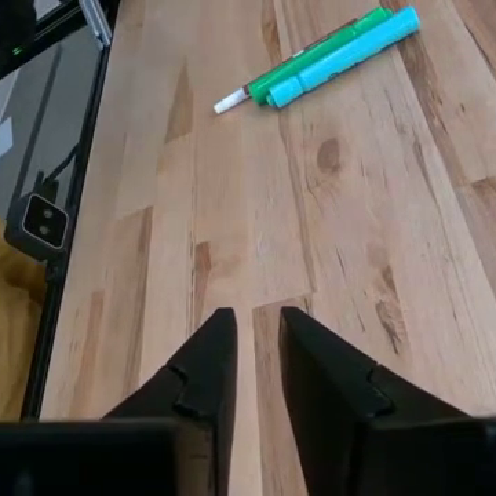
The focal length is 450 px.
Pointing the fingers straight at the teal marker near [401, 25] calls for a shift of 122 mm right and 94 mm up.
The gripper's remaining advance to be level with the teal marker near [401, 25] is 264 mm.
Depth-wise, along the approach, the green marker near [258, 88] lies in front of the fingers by 296 mm.
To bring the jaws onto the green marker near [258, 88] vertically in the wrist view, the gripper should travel 50 mm up.
